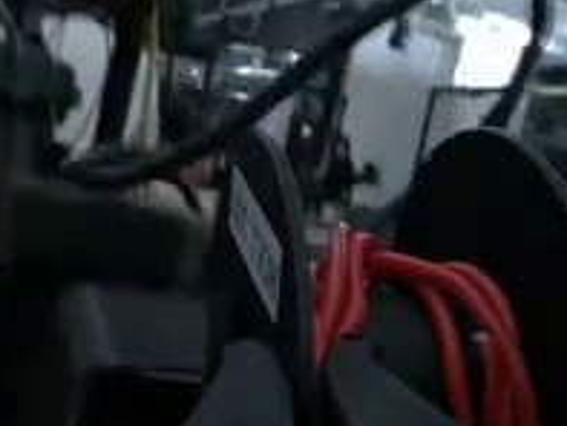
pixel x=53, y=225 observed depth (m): 0.266
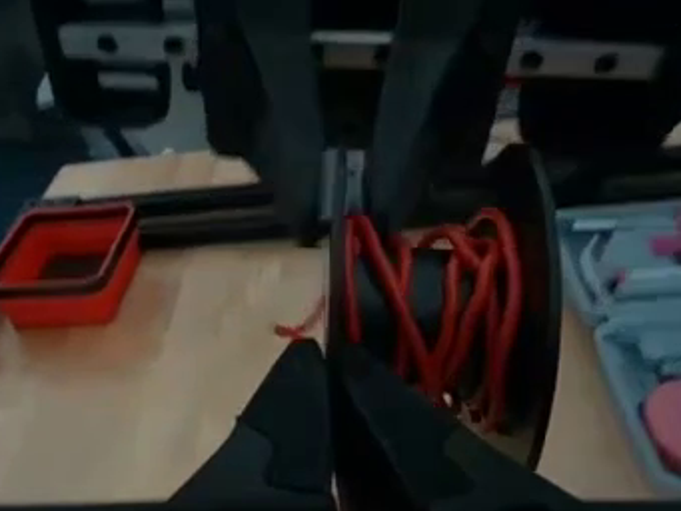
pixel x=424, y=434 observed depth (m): 0.073
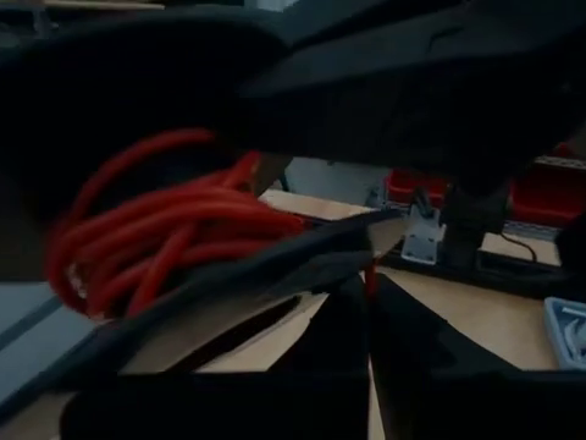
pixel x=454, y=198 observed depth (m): 0.505
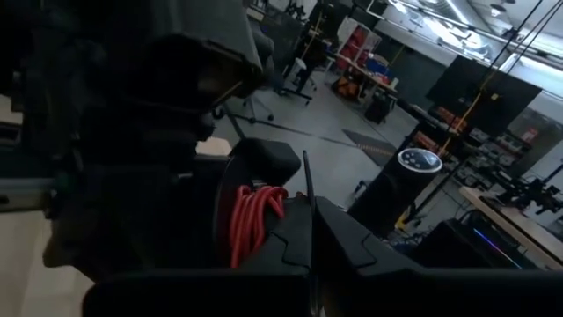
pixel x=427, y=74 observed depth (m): 4.972
